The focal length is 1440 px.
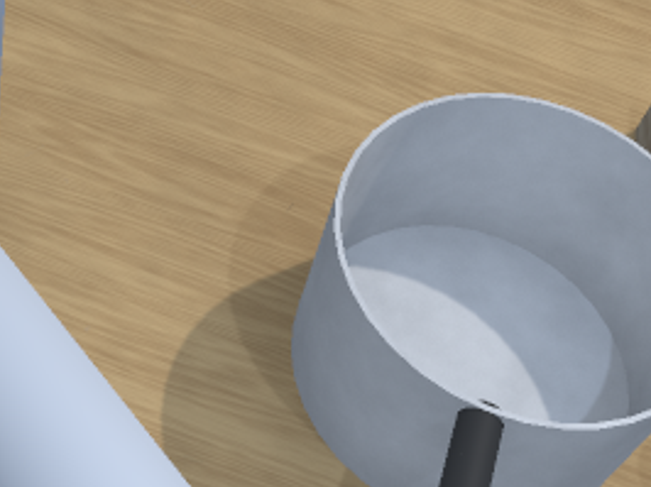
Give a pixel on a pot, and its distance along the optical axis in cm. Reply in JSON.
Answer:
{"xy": [510, 314], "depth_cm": 82.8}

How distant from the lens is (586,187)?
0.81 meters

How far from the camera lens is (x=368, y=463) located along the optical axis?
28.88 inches

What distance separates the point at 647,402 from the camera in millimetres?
782

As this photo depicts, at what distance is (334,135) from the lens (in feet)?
2.90

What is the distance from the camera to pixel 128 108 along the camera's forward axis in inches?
33.81

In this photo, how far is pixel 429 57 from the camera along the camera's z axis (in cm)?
94.0

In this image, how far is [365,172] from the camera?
0.76 metres
